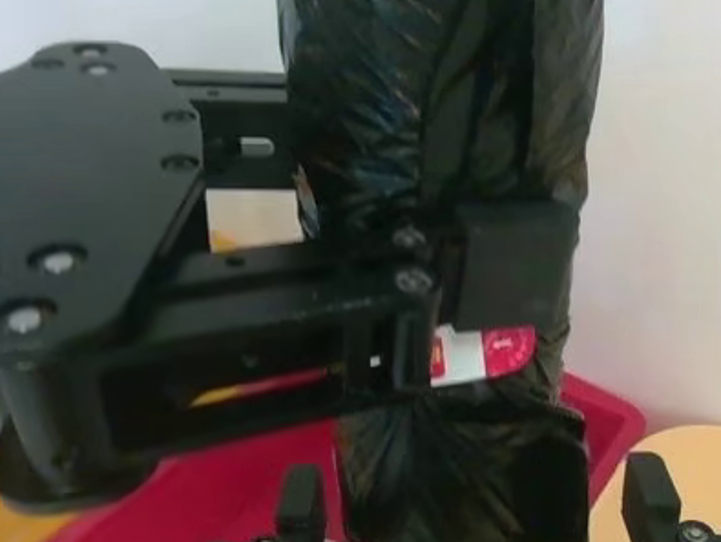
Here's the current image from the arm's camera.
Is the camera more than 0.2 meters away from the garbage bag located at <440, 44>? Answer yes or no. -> No.
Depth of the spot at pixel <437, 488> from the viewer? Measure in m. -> I'd say 0.120 meters.
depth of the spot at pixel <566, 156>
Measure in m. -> Roughly 0.100 meters from the viewpoint.
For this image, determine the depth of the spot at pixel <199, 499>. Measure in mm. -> Somewhere near 347 millimeters.
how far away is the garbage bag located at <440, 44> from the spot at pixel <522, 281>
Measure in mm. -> ~35 millimeters
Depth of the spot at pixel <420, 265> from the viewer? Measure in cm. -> It's 9.4 centimeters away.
